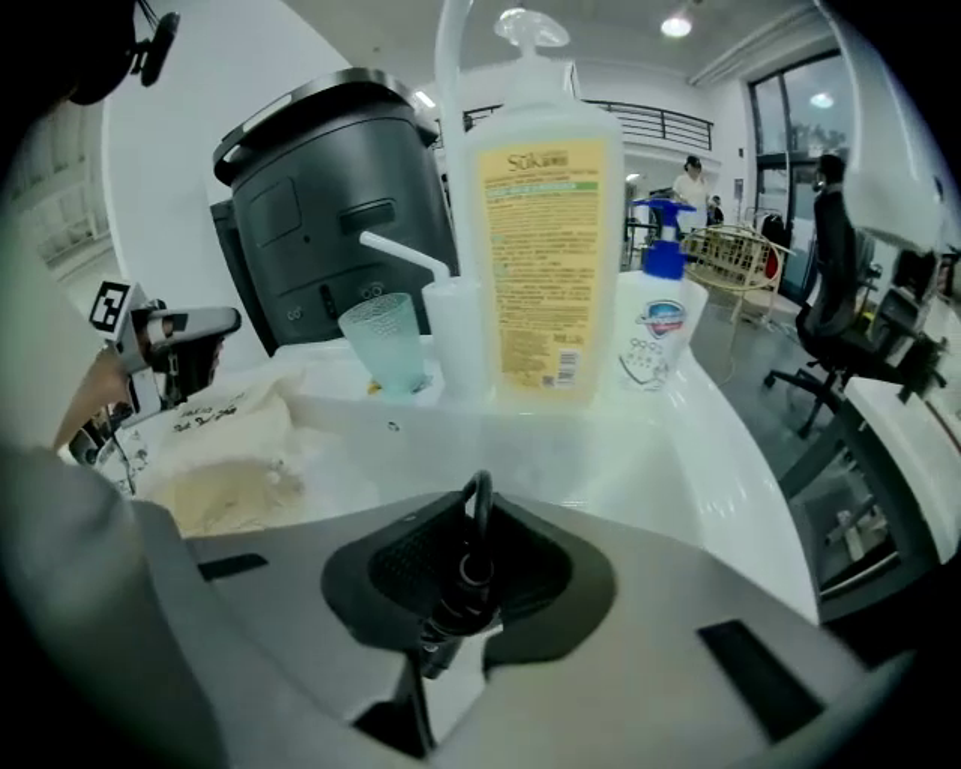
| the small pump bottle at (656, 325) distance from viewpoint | 142 millimeters |
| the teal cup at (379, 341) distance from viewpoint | 212 millimeters |
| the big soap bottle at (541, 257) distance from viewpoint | 128 millimeters |
